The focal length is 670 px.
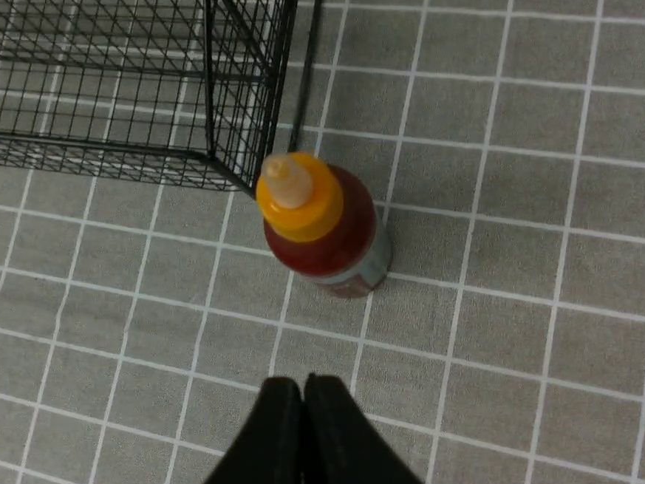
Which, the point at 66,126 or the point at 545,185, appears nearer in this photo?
the point at 545,185

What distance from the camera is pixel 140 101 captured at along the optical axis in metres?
0.426

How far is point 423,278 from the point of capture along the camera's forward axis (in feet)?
1.239

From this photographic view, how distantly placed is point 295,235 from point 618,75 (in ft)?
0.749

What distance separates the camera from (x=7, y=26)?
45.4 centimetres

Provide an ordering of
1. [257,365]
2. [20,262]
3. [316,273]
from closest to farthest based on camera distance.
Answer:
[316,273]
[257,365]
[20,262]

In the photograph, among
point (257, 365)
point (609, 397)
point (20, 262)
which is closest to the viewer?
point (609, 397)

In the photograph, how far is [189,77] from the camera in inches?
16.66

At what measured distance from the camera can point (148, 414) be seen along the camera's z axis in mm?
389

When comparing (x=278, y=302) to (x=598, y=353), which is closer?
(x=598, y=353)

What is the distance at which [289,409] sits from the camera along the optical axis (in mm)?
99

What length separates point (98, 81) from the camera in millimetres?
434

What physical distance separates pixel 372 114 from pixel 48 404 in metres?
0.263

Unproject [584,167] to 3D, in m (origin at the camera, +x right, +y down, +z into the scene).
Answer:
(0.141, -0.040, 0.375)

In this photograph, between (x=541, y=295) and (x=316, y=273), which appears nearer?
(x=316, y=273)

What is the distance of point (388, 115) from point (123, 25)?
0.188 m

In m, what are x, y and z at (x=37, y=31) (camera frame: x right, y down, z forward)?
(-0.192, -0.142, 0.444)

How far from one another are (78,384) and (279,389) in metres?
0.331

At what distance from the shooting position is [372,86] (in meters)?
0.403

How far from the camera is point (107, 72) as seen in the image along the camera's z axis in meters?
0.434

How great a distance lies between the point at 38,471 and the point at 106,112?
0.746 feet

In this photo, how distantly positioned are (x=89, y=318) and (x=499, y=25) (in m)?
0.300

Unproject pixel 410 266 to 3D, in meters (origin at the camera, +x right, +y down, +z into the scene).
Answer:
(0.049, 0.014, 0.380)
